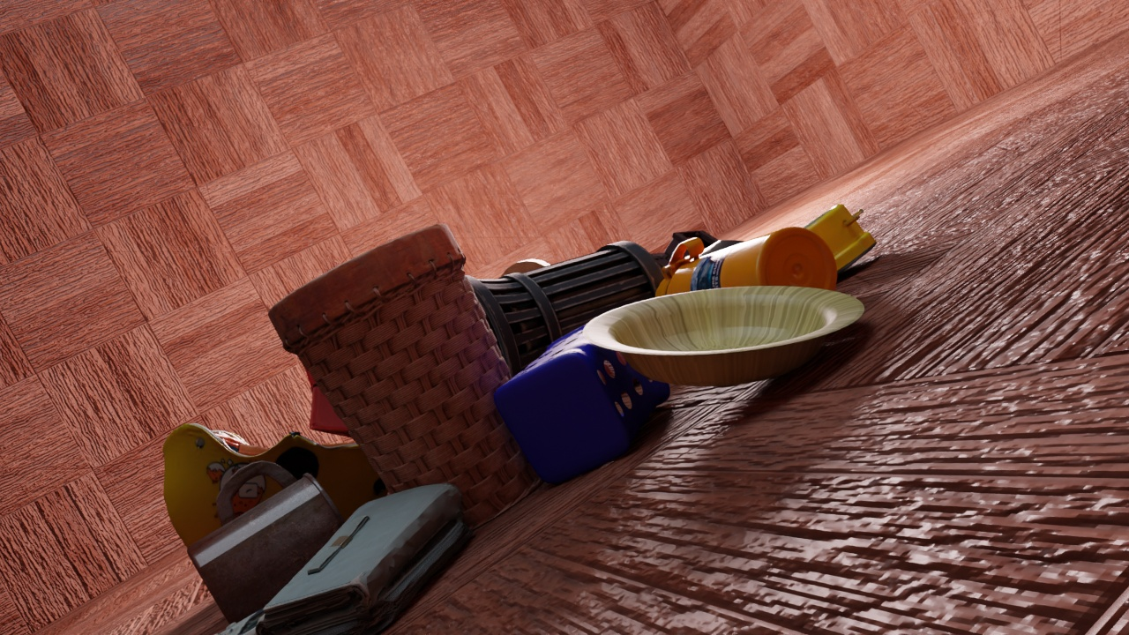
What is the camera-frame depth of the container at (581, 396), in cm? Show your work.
Opposite edges: (545, 482), (665, 383)
Actual span parallel to the image plane ≈ 11.6 cm
Apparent span = √((665 - 545)² + (482 - 383)²) = 156 px
Focal length ≈ 810 px
Distance from the camera = focal length · actual span / apparent span = 810 · 11.6 / 156 = 60.2 cm
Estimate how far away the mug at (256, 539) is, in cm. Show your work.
Opposite edges: (207, 589), (337, 509)
Actual span parallel to the image plane ≈ 12.1 cm
Apparent span = √((337 - 207)² + (589 - 509)²) = 153 px
Distance from the camera = focal length · actual span / apparent span = 810 · 12.1 / 153 = 64.1 cm
